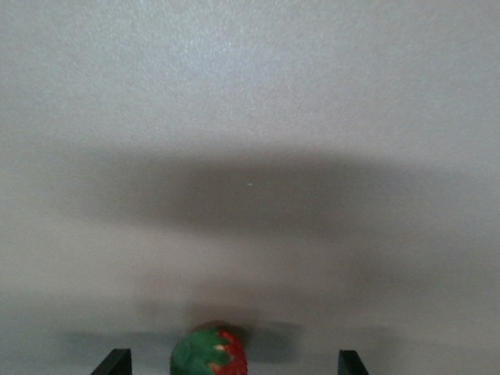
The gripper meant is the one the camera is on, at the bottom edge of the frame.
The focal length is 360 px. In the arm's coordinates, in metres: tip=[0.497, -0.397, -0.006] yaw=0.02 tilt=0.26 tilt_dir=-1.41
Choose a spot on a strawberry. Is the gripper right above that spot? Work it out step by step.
Strawberry: at (207, 369)
Spot straight below the gripper: (235, 358)
Gap right in the picture ≈ -0.010 m
Gap up in the picture ≈ 0.013 m (measured parallel to the ground, though from here the point appears below the landing spot)
Picture right, in the arm's axes = (cos(yaw), sin(yaw)) = (cos(0.02), sin(0.02)) = (1.000, 0.020)
Picture up, in the arm's axes = (-sin(yaw), cos(yaw)) = (-0.020, 1.000)
Move = gap right · picture right + gap up · picture up = -0.010 · (1.000, 0.020) + 0.013 · (-0.020, 1.000) = (-0.010, 0.013) m
New position = tip + move = (0.497, -0.397) + (-0.010, 0.013) = (0.487, -0.384) m
Distance to move = √((-0.010)² + 0.013²) = 0.016 m
Lined up (within 0.02 m)? 0.016 < 0.02, so yes
